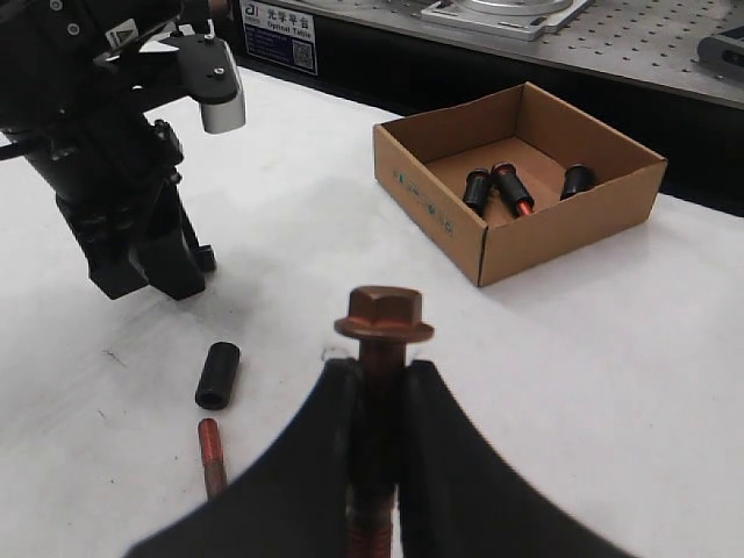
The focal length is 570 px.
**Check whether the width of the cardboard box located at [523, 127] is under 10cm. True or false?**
False

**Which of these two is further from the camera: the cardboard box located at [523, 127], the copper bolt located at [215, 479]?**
The cardboard box

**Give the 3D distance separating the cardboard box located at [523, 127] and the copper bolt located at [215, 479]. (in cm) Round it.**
37cm

